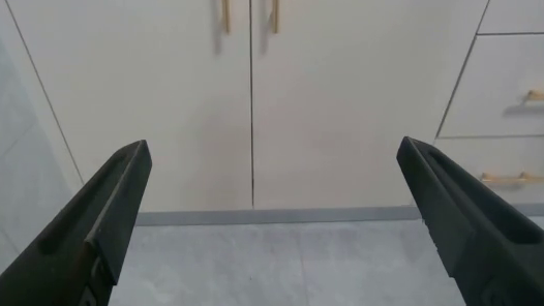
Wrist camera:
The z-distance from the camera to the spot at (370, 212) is 96.7 cm.
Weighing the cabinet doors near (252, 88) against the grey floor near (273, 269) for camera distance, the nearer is the cabinet doors.
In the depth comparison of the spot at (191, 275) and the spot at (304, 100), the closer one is the spot at (304, 100).
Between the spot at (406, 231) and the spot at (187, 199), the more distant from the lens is the spot at (406, 231).
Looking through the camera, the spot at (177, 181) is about 78.9 cm away.
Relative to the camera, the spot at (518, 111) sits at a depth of 75.4 cm.
